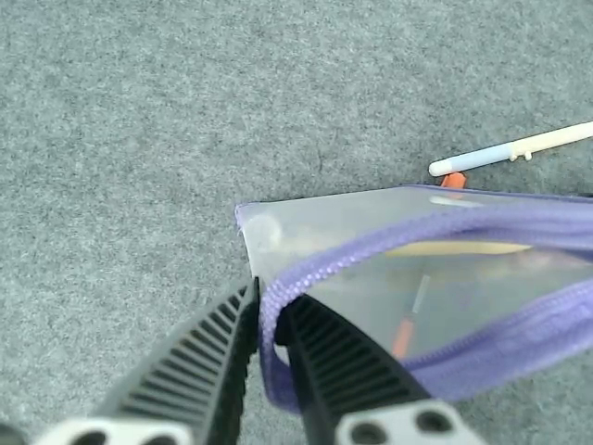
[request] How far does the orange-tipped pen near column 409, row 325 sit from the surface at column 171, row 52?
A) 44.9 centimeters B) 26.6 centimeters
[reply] B) 26.6 centimeters
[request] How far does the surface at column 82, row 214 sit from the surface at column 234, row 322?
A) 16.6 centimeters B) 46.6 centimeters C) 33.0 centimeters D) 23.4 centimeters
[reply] D) 23.4 centimeters
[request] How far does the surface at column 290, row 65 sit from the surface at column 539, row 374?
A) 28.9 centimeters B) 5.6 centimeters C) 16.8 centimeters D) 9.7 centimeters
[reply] A) 28.9 centimeters
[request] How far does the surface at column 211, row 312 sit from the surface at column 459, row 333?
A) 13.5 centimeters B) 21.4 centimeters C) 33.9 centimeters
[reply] B) 21.4 centimeters
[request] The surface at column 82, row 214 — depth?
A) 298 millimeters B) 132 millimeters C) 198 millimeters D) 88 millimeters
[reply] A) 298 millimeters
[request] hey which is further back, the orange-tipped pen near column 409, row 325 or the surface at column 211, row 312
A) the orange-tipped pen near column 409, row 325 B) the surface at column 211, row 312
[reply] A) the orange-tipped pen near column 409, row 325
